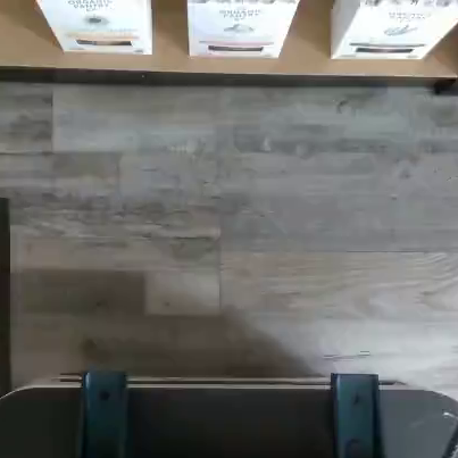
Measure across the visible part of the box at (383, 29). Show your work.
Real size ≈ 14.6 cm
Edges: (332, 29), (450, 29)
Size in the image = 450 - 332 = 118 px
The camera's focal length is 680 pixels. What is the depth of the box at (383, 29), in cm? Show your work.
Depth = focal length · real size / size in the image = 680 · 14.6 / 118 = 84.1 cm
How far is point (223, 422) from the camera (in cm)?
65.2
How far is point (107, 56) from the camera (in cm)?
92.6
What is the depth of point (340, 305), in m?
0.987
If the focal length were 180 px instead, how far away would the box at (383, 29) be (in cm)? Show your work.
Depth = focal length · real size / size in the image = 180 · 14.6 / 118 = 22.3 cm
